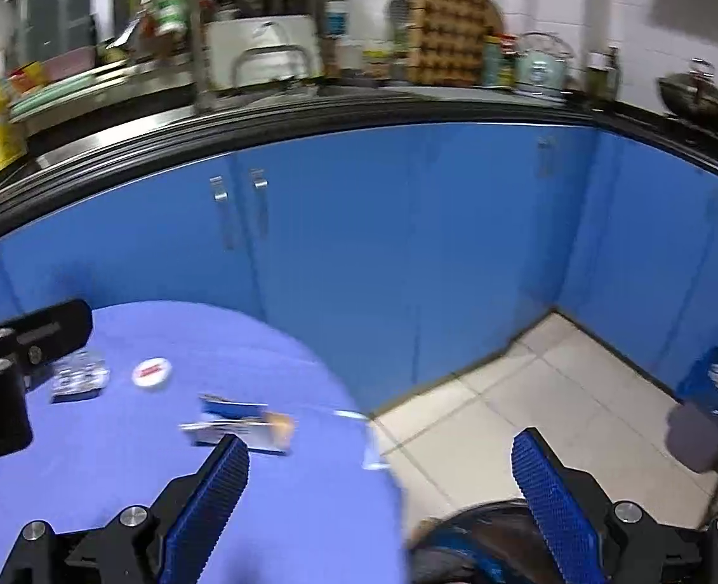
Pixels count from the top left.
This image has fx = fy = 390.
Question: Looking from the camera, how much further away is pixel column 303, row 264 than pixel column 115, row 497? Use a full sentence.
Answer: The difference in camera distance, pixel column 303, row 264 minus pixel column 115, row 497, is 42.9 centimetres.

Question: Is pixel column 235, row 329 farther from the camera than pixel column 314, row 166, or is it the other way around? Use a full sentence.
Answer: Between pixel column 314, row 166 and pixel column 235, row 329, the one that lies farther from the camera is pixel column 314, row 166.

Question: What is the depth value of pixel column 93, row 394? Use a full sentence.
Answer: The camera sees pixel column 93, row 394 at a depth of 32.0 centimetres.

